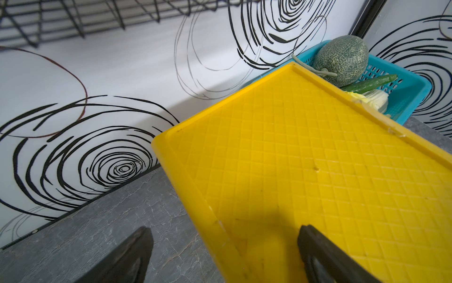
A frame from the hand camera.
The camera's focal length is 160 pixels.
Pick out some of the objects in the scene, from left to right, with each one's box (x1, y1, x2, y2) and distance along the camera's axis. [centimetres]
1. yellow plastic tray: [152, 63, 452, 283]; 13.0 cm
2. teal plastic basket: [250, 40, 432, 125]; 38.0 cm
3. green melon: [312, 35, 369, 87]; 37.3 cm
4. green cucumber: [341, 75, 398, 94]; 38.1 cm

